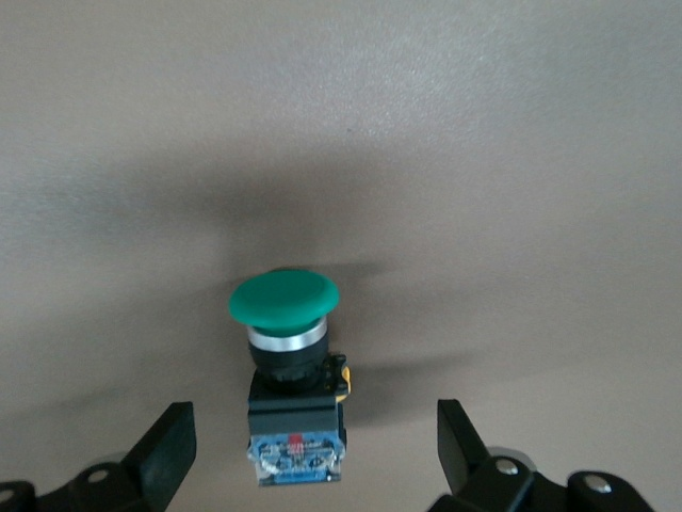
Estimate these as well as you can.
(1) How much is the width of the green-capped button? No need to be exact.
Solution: approximately 38mm
